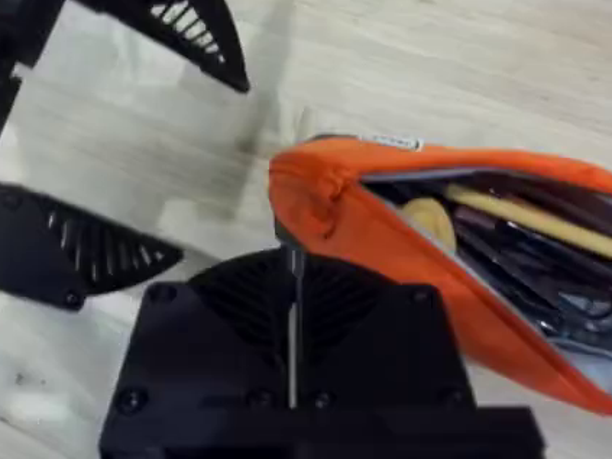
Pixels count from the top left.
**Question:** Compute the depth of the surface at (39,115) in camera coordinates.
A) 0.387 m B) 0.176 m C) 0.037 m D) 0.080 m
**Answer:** A

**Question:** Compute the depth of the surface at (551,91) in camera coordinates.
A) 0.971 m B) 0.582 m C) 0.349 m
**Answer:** C

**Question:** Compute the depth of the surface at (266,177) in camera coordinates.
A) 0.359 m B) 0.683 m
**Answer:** A

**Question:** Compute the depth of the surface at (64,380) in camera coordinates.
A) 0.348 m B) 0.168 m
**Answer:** A

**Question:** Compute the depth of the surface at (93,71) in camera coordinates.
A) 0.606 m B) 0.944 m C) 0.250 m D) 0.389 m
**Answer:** D

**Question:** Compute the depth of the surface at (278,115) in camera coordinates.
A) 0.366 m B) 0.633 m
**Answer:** A

